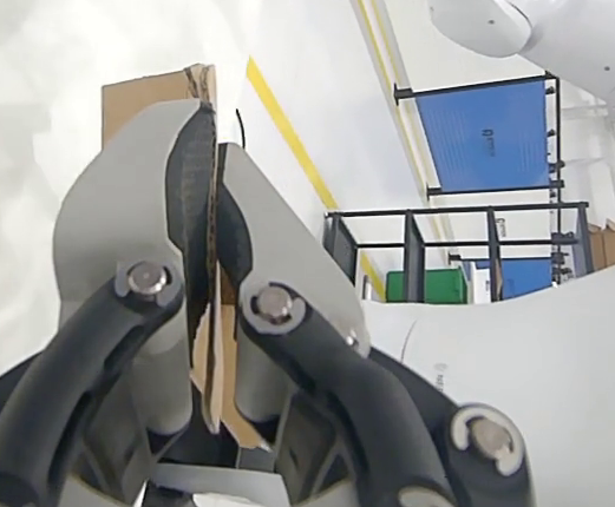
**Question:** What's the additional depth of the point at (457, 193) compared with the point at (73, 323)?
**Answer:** Approximately 451.2 cm

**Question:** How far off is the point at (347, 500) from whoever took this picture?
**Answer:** Approximately 7.1 cm

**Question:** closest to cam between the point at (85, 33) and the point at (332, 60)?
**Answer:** The point at (85, 33)

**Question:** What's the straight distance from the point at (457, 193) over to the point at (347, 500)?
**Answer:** Approximately 469.2 cm

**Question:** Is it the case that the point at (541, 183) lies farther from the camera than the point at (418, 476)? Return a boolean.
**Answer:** True

